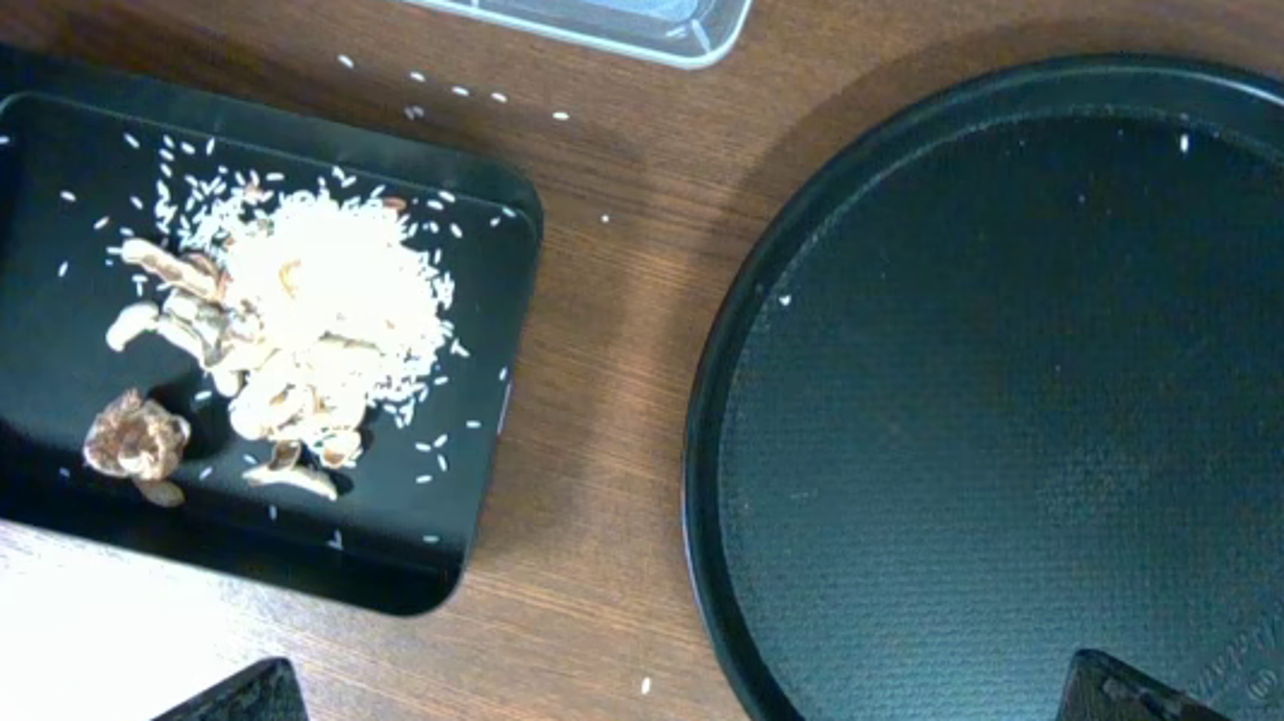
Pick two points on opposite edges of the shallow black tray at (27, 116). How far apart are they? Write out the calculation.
Physical size ≈ 19.4 cm
Edge pixels: (136, 548), (240, 103)
Apparent size = √((240 - 136)² + (548 - 103)²) = 457 px
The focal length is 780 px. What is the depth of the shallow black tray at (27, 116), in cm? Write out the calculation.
Distance from the camera = focal length · physical size / apparent size = 780 · 19.4 / 457 = 33.1 cm
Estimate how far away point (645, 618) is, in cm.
35.4
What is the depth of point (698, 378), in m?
0.335
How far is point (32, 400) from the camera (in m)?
0.351
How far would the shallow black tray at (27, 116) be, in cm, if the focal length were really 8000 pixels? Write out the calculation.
Distance from the camera = focal length · physical size / apparent size = 8000 · 19.4 / 457 = 339.6 cm
